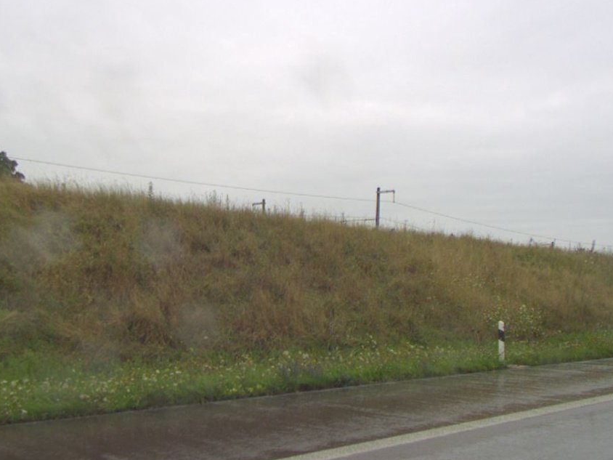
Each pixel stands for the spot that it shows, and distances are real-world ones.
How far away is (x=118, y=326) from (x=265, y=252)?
25.3 ft

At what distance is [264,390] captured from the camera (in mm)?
11825

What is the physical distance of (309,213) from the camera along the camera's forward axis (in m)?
25.9

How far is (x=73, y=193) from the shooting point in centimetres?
1866

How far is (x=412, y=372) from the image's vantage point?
15116 millimetres

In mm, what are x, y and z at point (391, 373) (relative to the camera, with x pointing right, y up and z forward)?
(1655, -2752, 14575)

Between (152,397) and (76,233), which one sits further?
(76,233)

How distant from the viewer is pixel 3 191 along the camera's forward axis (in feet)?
55.2

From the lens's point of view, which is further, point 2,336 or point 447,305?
point 447,305

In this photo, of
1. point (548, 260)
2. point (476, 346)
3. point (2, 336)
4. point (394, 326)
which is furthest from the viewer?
point (548, 260)

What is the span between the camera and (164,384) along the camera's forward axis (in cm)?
1031

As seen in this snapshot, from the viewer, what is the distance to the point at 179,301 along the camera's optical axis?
15929mm

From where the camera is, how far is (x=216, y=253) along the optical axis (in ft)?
64.2

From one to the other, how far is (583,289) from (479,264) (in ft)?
22.0

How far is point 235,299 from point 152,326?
3.51 metres

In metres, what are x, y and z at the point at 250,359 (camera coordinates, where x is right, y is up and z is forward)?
(-1.01, -2.29, 13.16)

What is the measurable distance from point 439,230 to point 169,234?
53.3 feet

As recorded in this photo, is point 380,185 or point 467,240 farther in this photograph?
point 380,185

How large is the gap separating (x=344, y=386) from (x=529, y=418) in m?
4.29

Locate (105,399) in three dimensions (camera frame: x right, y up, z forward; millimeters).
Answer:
(-2680, -2178, 9286)

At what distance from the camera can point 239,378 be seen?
38.6ft

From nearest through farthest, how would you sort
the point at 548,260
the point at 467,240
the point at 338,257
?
the point at 338,257, the point at 467,240, the point at 548,260

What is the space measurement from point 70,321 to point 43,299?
2.59 ft
